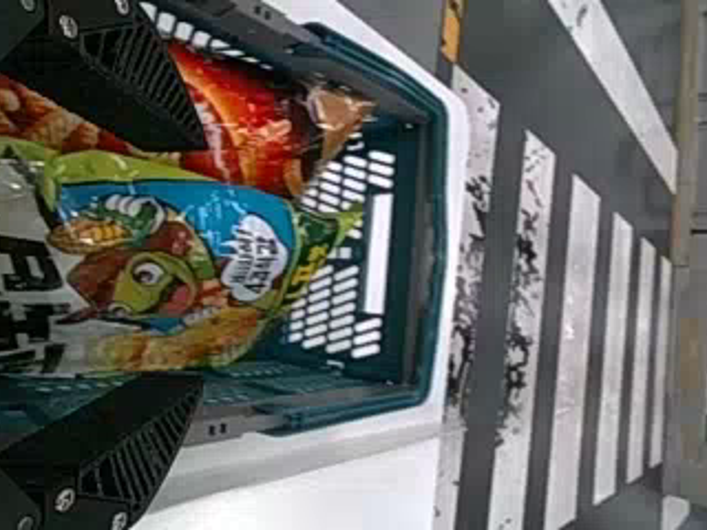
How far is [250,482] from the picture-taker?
1.307 ft

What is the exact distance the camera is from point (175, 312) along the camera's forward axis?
276 millimetres

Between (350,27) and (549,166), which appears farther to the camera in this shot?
(549,166)

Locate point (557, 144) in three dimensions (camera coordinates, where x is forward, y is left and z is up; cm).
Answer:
(283.8, -123.7, 72.9)

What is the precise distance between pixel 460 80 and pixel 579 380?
7.446ft

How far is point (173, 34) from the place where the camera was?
25.9 centimetres

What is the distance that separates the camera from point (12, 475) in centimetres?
12.8

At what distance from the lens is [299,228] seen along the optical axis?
0.303 meters

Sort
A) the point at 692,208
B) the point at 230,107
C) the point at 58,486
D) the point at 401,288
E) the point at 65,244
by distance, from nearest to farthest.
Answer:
the point at 58,486 < the point at 65,244 < the point at 230,107 < the point at 401,288 < the point at 692,208

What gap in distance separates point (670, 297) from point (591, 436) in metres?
3.030

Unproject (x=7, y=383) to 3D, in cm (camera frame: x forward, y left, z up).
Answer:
(24.8, 17.5, -6.0)

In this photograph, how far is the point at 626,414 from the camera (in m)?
4.153

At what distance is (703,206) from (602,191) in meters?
3.785

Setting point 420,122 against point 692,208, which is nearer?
point 420,122

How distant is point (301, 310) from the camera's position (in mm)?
421

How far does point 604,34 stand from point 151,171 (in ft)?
13.429

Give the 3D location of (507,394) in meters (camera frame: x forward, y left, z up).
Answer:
(2.409, -0.783, -0.659)

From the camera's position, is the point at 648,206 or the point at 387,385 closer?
the point at 387,385

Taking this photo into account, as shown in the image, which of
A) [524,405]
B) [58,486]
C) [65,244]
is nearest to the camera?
[58,486]

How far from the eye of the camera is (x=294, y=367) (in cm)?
39.9

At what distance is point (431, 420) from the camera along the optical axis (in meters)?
0.572

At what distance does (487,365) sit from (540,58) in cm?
172.4

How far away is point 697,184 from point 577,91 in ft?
13.889
